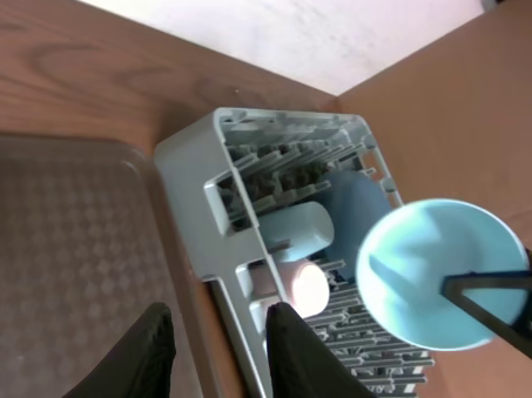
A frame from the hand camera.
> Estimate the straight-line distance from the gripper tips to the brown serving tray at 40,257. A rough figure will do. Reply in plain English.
Measured at the fingertips, my distance to the brown serving tray at 40,257 is 27 centimeters.
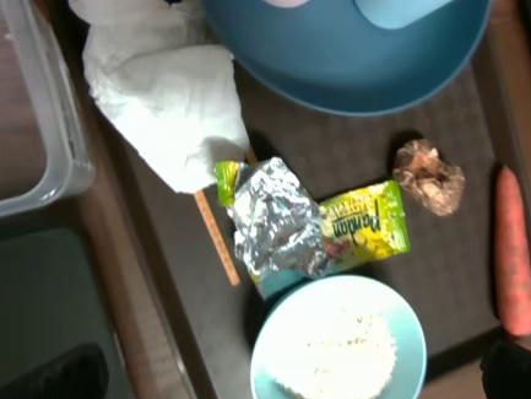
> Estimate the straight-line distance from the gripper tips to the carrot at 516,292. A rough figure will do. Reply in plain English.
Measured at the fingertips, my distance to the carrot at 516,292 is 28 centimeters.
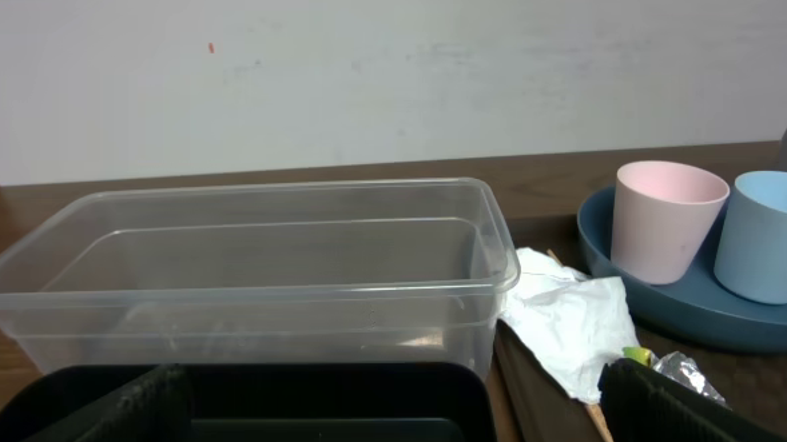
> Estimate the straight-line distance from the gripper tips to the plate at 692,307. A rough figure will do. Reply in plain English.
Measured at the fingertips, my distance to the plate at 692,307 is 27 centimeters.
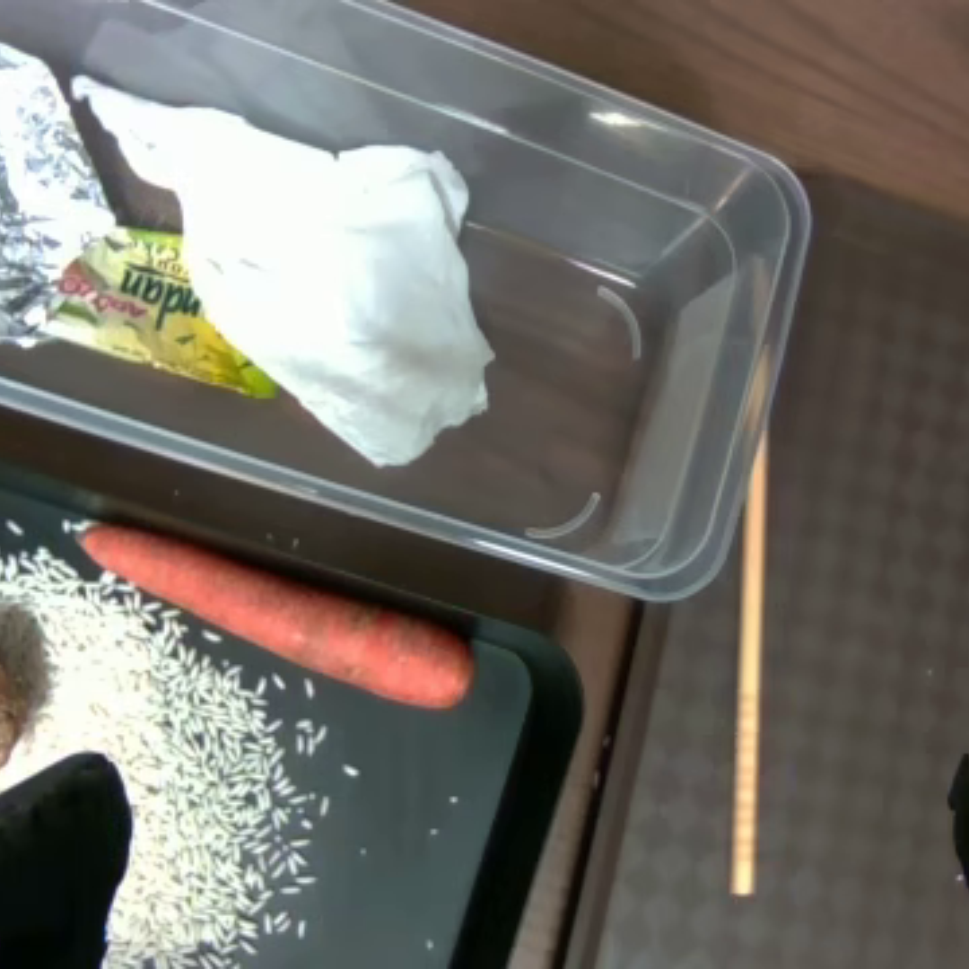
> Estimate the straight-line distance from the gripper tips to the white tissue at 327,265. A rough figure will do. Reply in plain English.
Measured at the fingertips, my distance to the white tissue at 327,265 is 23 centimeters.
